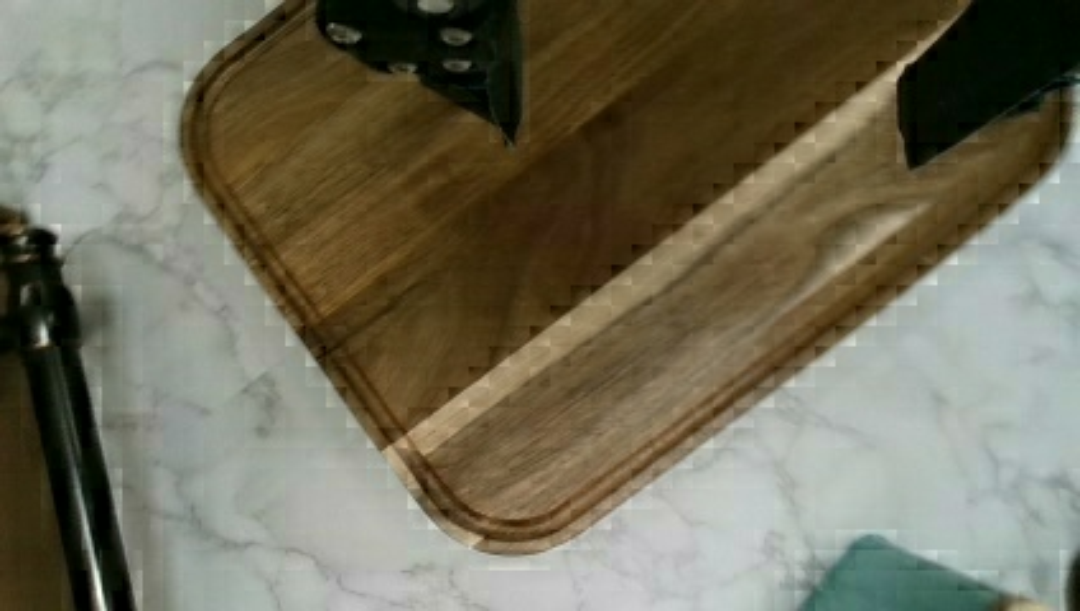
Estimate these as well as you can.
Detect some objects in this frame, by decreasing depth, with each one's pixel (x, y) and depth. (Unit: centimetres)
- wooden cutting board: [696, 199], 39.4 cm
- wooden cutting board: [31, 551], 36.1 cm
- black metal handle: [42, 322], 33.7 cm

